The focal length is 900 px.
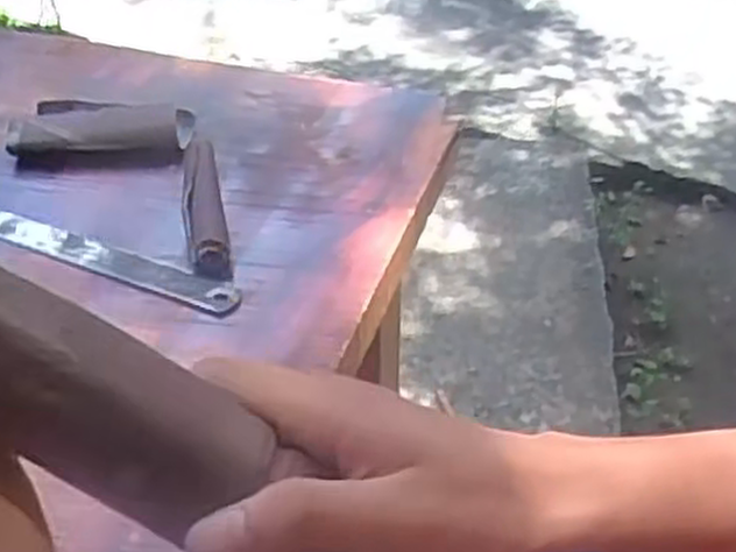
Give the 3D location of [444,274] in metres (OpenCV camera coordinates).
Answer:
(0.151, -0.004, 1.763)

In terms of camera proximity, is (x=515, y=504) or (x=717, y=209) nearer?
(x=515, y=504)

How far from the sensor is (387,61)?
8.802 ft

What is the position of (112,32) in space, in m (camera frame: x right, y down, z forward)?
(-0.762, -0.731, 2.706)

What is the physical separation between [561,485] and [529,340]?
1.308m

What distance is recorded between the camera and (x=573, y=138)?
2308 mm

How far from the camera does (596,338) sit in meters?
1.612

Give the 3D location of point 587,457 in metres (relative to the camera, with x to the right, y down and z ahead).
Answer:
(0.083, 0.068, 0.340)

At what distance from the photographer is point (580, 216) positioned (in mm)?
1951

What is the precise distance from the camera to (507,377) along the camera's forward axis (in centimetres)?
154.5

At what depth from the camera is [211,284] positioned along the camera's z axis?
468mm

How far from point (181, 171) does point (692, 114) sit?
2.305 meters

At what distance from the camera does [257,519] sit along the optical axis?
0.274m

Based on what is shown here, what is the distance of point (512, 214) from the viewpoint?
1922mm

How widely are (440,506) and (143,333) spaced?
0.688 ft

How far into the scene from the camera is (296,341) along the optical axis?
17.38 inches

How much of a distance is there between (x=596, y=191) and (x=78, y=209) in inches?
68.87

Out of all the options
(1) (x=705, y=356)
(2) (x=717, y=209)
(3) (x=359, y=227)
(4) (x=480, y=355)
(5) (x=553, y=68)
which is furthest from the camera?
(5) (x=553, y=68)

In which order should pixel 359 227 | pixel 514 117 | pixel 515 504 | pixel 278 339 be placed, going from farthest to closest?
pixel 514 117, pixel 359 227, pixel 278 339, pixel 515 504

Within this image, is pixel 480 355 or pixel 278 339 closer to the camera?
pixel 278 339

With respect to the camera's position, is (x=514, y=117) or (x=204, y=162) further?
(x=514, y=117)

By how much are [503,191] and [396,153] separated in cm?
144.5

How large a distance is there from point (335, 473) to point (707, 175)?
7.151 ft
